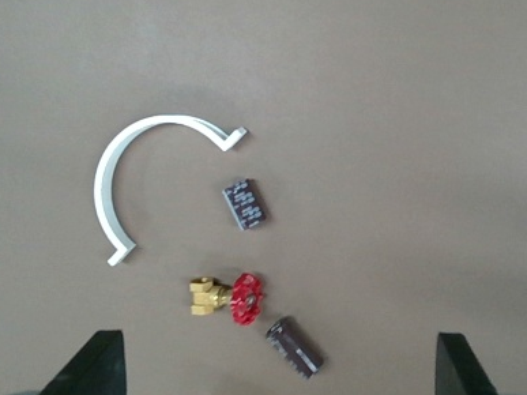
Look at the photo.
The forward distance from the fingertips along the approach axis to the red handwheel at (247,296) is 13.9in.
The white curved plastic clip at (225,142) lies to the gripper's left.
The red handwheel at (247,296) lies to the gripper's left.
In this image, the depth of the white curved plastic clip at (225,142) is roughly 20.9in.
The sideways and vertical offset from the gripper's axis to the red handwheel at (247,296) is 2.2in left and 4.0in down.
